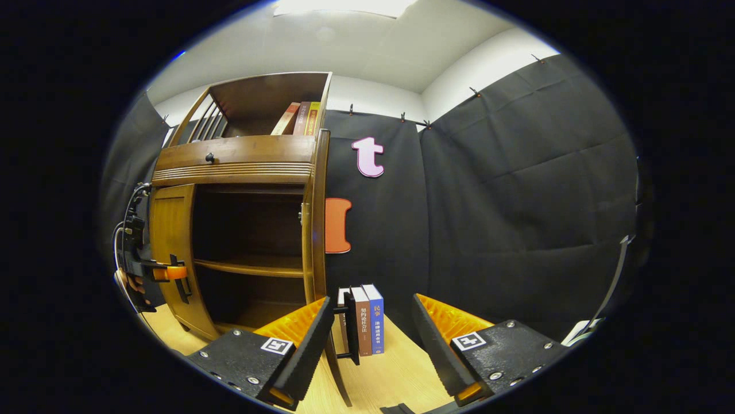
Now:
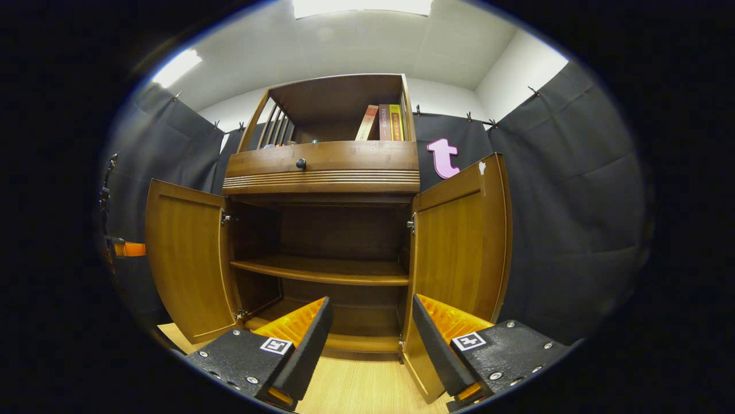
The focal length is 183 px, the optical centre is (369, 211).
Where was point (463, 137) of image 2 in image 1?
[392, 137]
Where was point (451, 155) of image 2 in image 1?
[376, 153]
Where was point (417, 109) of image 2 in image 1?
[350, 108]
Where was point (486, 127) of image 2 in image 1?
[419, 128]
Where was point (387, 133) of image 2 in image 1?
[302, 128]
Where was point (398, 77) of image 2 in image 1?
[325, 75]
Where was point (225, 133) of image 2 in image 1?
[170, 128]
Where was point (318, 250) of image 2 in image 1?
[237, 246]
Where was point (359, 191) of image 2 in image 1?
[252, 182]
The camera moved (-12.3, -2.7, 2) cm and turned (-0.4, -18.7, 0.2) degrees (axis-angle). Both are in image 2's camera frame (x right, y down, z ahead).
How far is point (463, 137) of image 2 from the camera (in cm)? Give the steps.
In image 1: (392, 137)
Lens distortion: too large to triangulate
Depth ≈ 103.0 cm
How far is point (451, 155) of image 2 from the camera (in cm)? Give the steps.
In image 1: (376, 153)
Lens distortion: too large to triangulate
Depth ≈ 99.0 cm
